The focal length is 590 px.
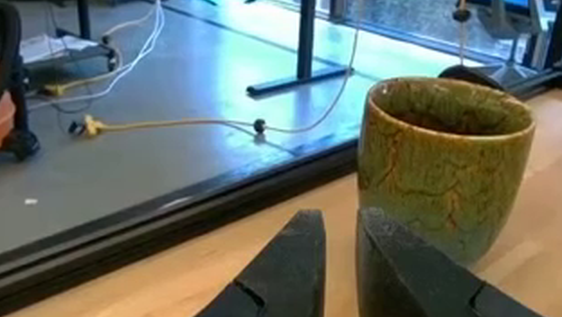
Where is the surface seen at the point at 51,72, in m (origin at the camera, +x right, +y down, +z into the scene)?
(-1.349, -0.502, 3.371)

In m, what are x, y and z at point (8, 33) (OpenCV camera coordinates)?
(-1.090, -0.500, 2.281)

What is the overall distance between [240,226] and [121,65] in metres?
3.410

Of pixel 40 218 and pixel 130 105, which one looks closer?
pixel 40 218

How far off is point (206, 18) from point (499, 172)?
4.712m

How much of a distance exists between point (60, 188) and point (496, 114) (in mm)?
2124

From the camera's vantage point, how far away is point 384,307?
8.5 cm

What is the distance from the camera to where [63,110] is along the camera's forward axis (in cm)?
294.4

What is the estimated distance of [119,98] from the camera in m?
3.159

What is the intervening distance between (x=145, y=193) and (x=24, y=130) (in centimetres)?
67.9

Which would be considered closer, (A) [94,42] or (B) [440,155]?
(B) [440,155]

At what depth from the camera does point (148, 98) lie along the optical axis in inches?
125.60

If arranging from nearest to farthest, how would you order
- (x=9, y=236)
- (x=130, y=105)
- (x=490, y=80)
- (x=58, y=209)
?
1. (x=490, y=80)
2. (x=9, y=236)
3. (x=58, y=209)
4. (x=130, y=105)

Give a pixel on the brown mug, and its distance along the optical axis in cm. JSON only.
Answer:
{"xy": [445, 164], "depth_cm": 31.9}

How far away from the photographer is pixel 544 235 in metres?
0.444

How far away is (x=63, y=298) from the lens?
351 mm

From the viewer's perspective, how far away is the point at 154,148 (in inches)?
103.58

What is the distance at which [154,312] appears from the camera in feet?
1.131
